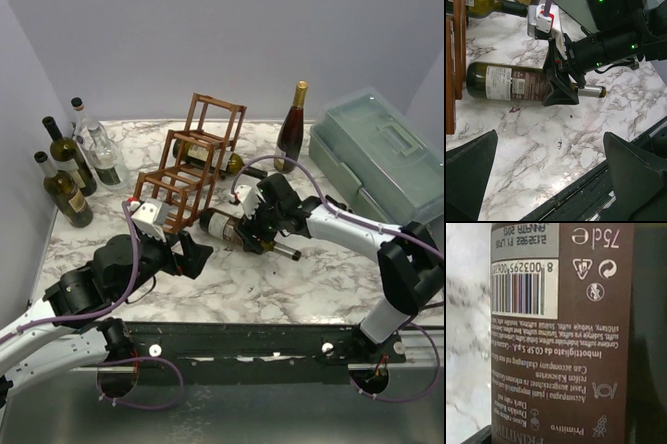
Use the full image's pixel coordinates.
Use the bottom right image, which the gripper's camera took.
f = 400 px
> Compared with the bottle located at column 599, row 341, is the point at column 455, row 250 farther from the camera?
Yes.
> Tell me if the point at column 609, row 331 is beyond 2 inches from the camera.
Yes.
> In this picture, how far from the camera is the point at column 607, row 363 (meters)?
0.096 meters.
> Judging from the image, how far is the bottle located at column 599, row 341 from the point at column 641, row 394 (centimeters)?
1.7 centimeters.
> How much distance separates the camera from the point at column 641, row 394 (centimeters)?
9.7 centimeters.
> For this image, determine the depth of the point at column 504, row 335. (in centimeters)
11.0 centimeters.
